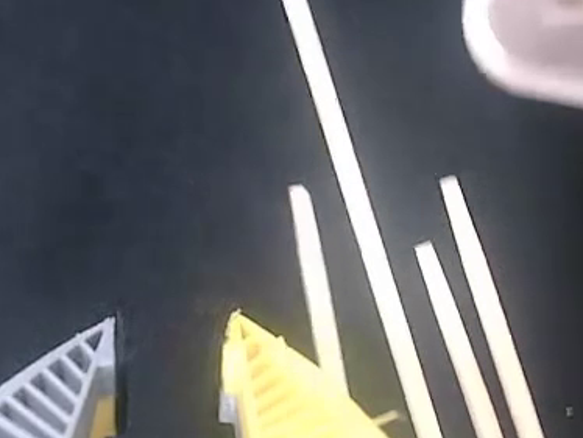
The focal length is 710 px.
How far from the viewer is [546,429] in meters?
0.179

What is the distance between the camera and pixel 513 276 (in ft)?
0.611

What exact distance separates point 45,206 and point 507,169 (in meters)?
0.118

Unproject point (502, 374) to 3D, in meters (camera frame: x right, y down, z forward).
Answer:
(0.051, 0.038, 0.180)

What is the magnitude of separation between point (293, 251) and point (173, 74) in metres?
0.057

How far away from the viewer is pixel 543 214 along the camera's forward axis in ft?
0.625

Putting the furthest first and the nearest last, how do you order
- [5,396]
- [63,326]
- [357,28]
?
[357,28] > [63,326] > [5,396]

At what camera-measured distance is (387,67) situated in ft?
0.635

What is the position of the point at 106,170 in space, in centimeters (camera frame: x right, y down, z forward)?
(-4.7, -1.3, 17.8)

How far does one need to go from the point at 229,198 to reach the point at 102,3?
0.064m

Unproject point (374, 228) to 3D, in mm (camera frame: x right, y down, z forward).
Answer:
(21, 2, 184)

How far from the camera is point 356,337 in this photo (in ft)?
0.582

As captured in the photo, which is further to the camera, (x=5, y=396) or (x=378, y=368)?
(x=378, y=368)

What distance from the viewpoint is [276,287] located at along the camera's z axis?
0.177 m

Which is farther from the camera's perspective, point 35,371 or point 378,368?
point 378,368

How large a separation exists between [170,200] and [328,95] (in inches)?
1.95

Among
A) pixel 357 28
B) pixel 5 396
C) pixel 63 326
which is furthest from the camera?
pixel 357 28

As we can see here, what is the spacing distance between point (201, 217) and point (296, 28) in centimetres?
5.7

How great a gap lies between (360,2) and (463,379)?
101 mm

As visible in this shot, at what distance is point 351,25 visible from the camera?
0.195 metres

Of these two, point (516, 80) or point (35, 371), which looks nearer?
point (35, 371)

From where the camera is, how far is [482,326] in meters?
0.182

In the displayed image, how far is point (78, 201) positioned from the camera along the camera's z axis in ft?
0.577
